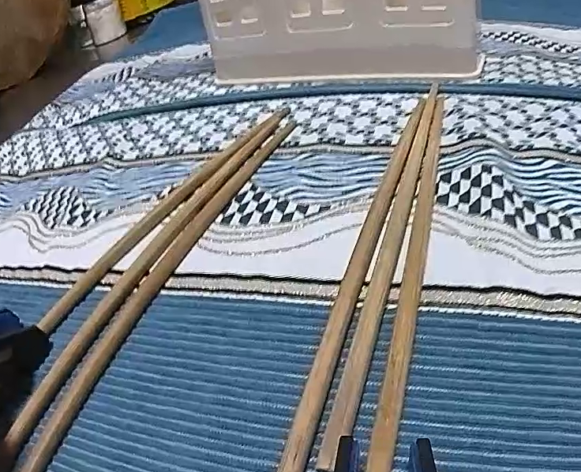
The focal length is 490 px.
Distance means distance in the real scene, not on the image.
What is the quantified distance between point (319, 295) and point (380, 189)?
63 millimetres

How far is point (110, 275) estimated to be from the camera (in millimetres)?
222

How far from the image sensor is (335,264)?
0.623 ft

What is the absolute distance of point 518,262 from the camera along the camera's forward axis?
0.168 m

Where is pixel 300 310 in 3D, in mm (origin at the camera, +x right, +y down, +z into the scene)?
(4, 27, 177)

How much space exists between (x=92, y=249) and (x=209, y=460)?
14.5 cm

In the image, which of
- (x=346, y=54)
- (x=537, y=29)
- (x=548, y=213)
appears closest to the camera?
(x=548, y=213)

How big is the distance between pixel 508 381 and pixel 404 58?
22.2 cm

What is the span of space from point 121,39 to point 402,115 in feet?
2.204

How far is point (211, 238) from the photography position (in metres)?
0.222

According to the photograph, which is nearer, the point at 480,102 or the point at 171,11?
the point at 480,102

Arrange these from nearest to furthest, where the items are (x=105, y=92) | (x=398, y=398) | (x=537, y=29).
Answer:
1. (x=398, y=398)
2. (x=537, y=29)
3. (x=105, y=92)

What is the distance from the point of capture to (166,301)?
19.9cm

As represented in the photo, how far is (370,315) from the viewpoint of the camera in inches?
6.30

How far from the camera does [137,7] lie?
78.5cm

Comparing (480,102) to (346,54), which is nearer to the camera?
(480,102)

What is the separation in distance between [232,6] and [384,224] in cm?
21.0

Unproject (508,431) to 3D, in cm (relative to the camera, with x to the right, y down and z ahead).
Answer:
(6.2, 5.5, 12.1)

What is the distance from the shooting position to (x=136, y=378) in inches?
6.74

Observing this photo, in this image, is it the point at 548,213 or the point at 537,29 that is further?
the point at 537,29

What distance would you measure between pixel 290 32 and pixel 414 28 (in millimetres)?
81

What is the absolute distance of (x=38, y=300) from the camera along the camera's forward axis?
227 mm

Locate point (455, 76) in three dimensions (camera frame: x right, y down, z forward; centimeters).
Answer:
(9.9, -10.4, 28.5)
